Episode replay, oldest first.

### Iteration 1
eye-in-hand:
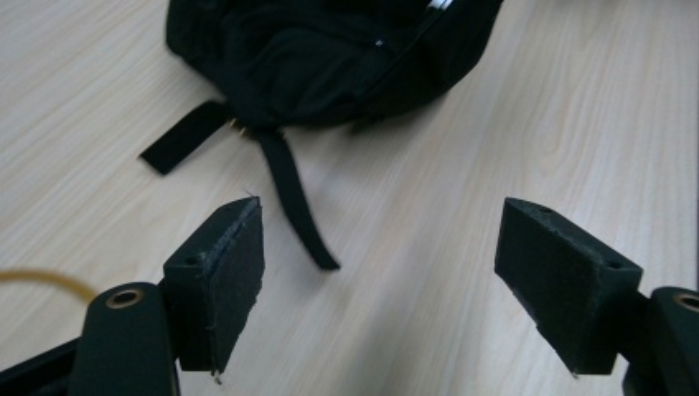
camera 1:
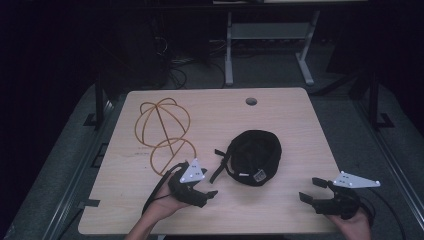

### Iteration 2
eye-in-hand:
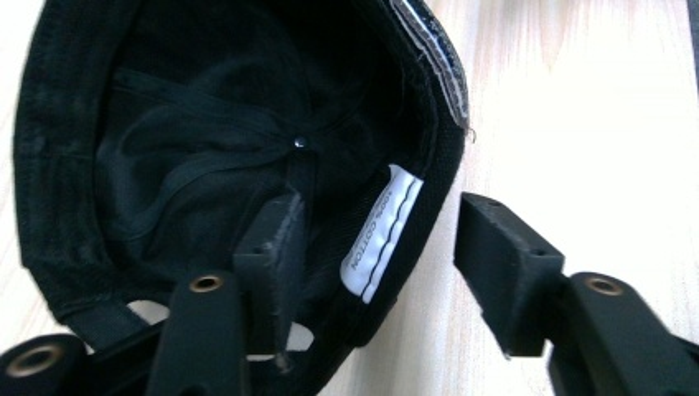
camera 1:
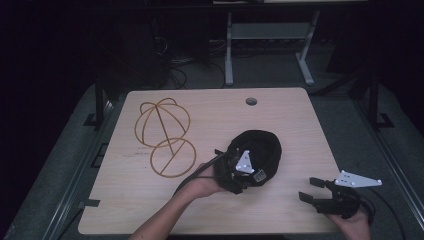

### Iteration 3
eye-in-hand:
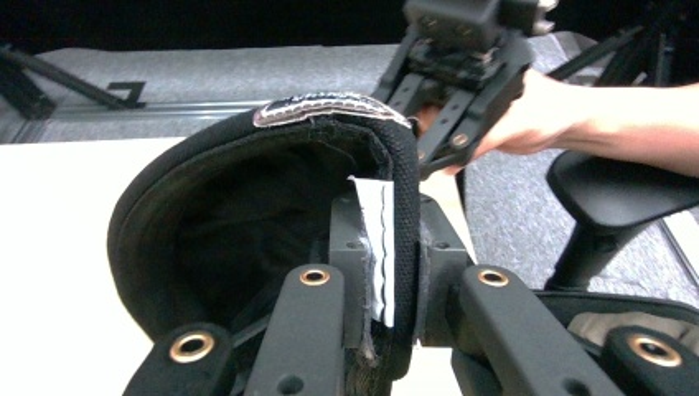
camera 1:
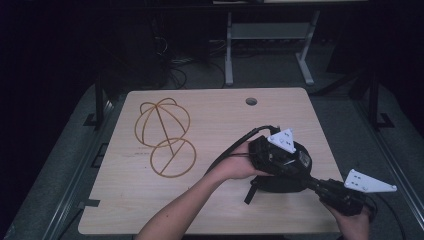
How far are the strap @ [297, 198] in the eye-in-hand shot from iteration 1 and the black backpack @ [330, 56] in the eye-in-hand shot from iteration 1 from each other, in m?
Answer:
0.112
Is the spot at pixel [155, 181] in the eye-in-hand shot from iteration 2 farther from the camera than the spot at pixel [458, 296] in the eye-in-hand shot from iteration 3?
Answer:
yes
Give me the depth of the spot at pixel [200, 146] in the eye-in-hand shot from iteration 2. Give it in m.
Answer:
0.189
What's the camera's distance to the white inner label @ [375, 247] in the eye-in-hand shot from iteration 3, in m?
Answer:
0.085
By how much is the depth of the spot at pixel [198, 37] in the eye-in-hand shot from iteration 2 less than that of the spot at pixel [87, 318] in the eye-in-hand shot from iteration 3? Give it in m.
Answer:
0.089
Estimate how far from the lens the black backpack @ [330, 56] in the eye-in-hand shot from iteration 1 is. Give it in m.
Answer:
0.226
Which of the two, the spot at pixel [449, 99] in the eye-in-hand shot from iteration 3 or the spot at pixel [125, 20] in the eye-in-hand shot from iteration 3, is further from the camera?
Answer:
spot at pixel [125, 20] in the eye-in-hand shot from iteration 3
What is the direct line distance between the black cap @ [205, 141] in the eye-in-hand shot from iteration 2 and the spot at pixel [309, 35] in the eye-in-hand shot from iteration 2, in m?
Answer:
0.078
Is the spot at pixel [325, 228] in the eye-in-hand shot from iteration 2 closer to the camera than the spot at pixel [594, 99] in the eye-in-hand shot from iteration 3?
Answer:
yes
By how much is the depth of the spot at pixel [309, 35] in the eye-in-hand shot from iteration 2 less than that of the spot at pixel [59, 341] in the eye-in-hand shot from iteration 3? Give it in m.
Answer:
0.080
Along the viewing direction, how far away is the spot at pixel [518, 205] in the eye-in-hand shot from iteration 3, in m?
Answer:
1.199
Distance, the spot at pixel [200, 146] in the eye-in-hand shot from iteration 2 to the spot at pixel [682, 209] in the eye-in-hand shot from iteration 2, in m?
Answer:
0.233
